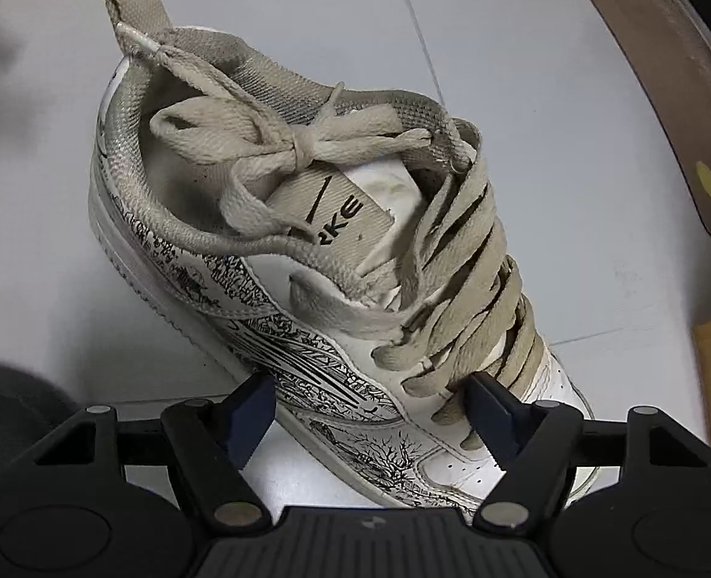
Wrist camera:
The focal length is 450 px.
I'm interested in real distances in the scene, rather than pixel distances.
From the spot at pixel (542, 462) to the spot at pixel (584, 12) it is sixty centimetres.
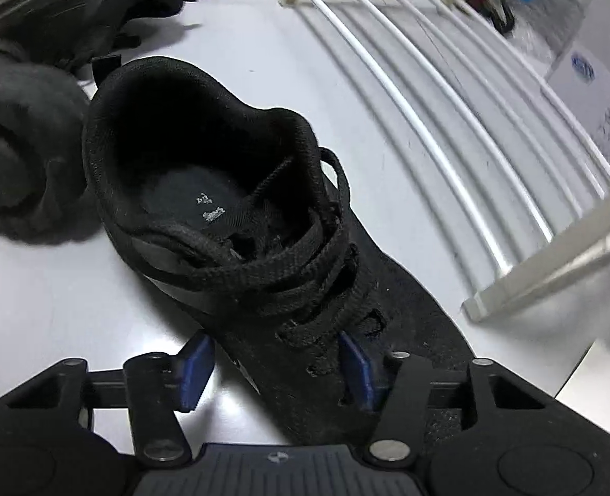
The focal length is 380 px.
From the spot at pixel (507, 444) to the spot at pixel (71, 111) it is twenty-three centimetres.
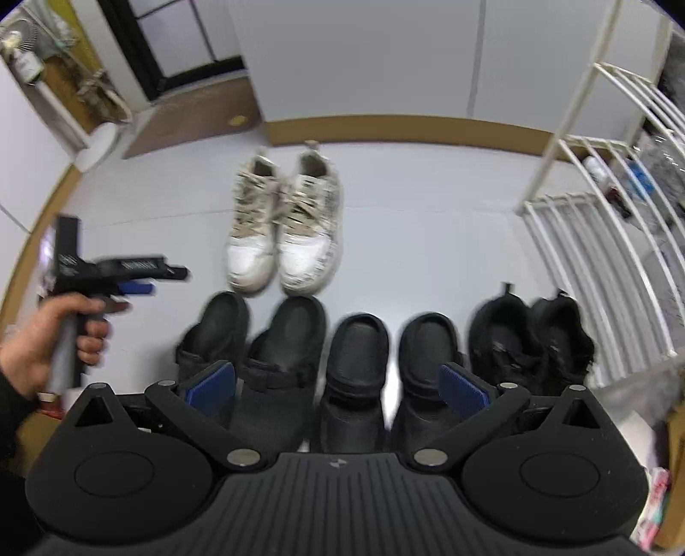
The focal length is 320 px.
From the spot at pixel (171, 501) to the spot at pixel (194, 386) it is six centimetres.
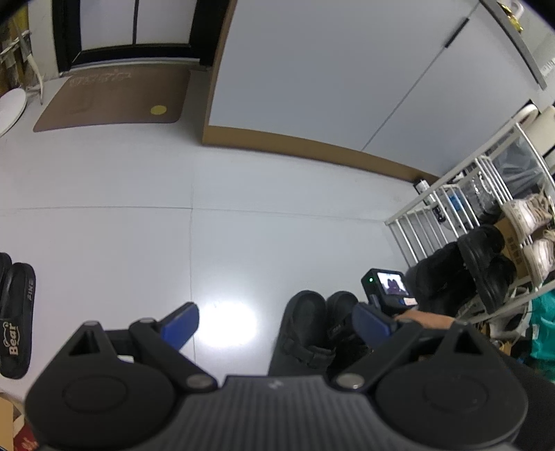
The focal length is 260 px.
From the spot at pixel (447, 168) to the spot at pixel (299, 84) it is seventy-six centimetres.
